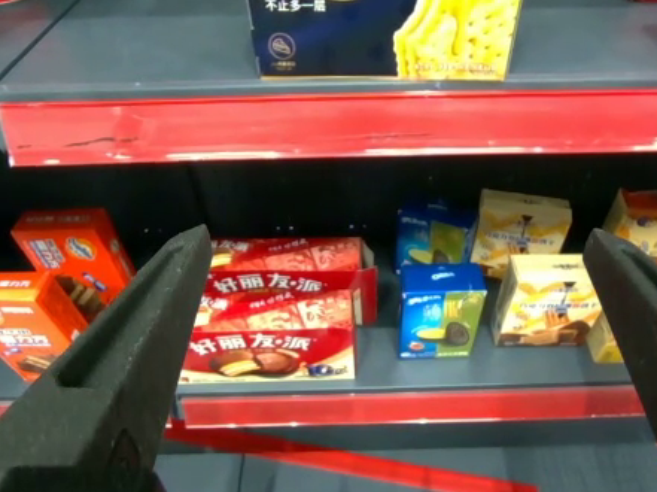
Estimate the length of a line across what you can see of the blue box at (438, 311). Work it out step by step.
Physical span ≈ 9.7 cm
Endpoints: (402, 311), (481, 311)
Apparent span = 481 - 402 = 79 px
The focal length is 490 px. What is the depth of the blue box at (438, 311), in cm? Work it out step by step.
Depth = focal length · physical span / apparent span = 490 · 9.7 / 79 = 60.2 cm
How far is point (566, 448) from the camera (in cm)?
94.2
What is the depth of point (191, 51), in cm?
35.2
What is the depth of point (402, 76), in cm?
32.1
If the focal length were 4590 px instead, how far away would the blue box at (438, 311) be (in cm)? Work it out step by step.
Depth = focal length · physical span / apparent span = 4590 · 9.7 / 79 = 563.6 cm
